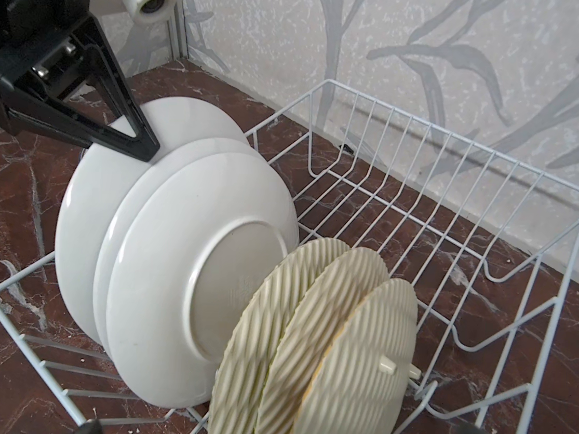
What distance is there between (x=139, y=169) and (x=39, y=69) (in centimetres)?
7.1

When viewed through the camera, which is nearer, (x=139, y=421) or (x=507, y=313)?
(x=139, y=421)

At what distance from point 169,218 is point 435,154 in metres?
0.444

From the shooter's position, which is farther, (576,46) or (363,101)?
(363,101)

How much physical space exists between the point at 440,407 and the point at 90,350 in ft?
1.135

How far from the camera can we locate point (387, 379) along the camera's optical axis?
0.220 m

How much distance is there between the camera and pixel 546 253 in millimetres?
502

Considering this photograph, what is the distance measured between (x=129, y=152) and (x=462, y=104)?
1.458 feet

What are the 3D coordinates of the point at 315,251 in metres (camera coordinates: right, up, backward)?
(0.017, -0.022, -0.235)

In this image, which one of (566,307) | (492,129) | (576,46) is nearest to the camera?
(576,46)

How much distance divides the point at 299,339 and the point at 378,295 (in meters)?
0.054

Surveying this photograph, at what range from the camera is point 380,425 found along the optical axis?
226mm

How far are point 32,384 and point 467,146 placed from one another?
58.2 cm

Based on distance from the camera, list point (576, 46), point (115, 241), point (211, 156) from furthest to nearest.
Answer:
point (576, 46), point (211, 156), point (115, 241)

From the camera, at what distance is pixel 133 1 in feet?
0.785

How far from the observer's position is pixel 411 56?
51.0 centimetres

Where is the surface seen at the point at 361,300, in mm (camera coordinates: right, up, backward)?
(45, -51, -224)

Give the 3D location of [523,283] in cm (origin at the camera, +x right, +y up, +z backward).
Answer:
(29.0, -7.9, -44.4)

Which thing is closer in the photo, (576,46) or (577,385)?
(577,385)

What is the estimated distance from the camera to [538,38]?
0.413m

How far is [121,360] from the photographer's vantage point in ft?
0.745

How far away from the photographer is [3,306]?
13.96 inches

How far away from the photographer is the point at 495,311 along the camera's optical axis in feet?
1.355
